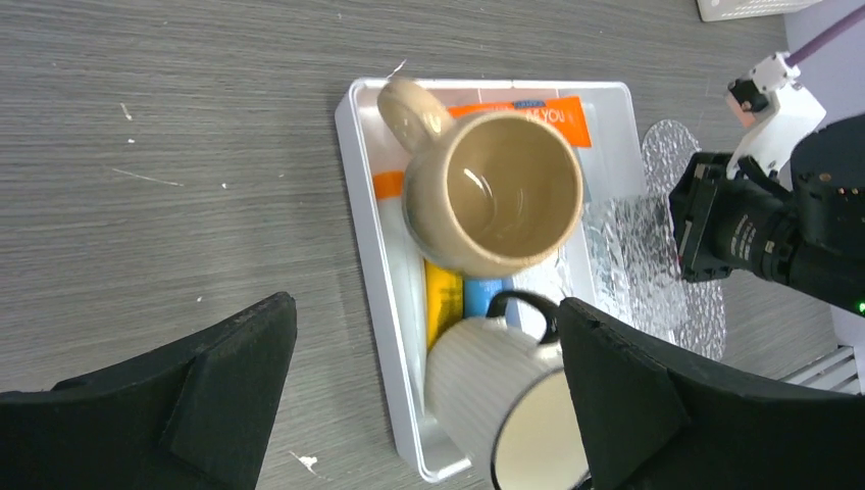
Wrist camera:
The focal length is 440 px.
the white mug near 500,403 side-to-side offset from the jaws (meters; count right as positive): 0.039
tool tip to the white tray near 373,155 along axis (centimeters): 17.0
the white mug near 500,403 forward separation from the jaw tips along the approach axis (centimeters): 0.6
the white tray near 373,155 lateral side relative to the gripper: left
